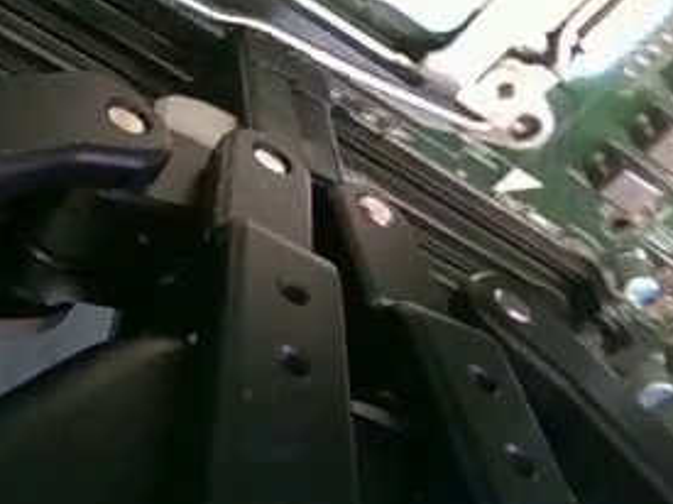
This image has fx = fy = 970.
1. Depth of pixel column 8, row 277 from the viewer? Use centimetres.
10.7 centimetres
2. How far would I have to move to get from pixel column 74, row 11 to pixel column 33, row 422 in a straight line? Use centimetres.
9.3 centimetres
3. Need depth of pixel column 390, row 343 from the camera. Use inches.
4.2 inches
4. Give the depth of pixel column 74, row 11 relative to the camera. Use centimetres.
15.0 centimetres
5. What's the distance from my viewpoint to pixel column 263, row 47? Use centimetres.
15.3 centimetres
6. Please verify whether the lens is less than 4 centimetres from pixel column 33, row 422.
no
